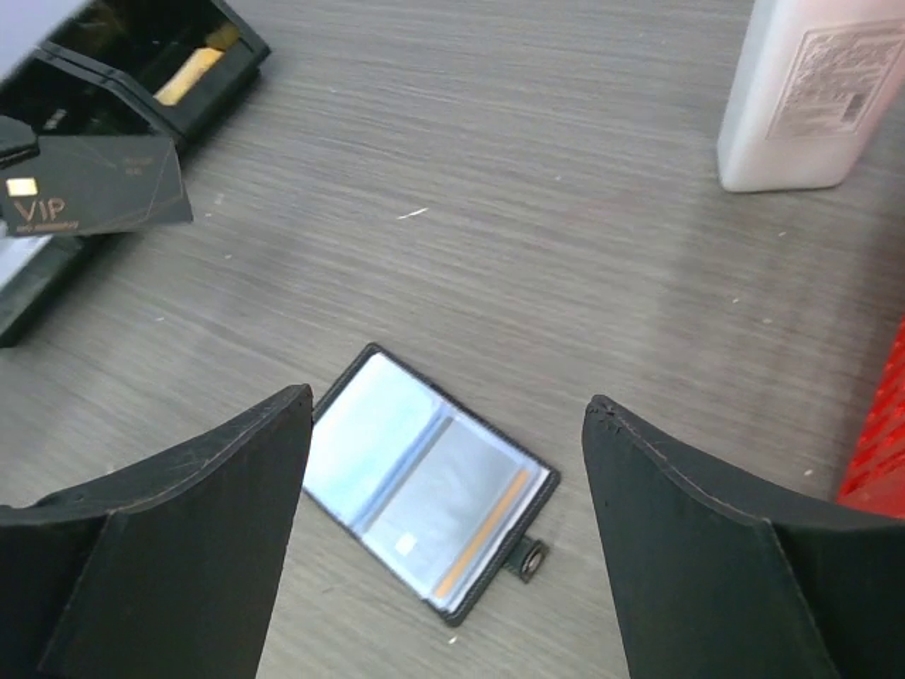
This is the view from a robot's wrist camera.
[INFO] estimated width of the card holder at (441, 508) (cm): 10.1
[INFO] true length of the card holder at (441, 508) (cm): 17.3
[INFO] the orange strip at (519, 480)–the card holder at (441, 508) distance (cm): 4.8
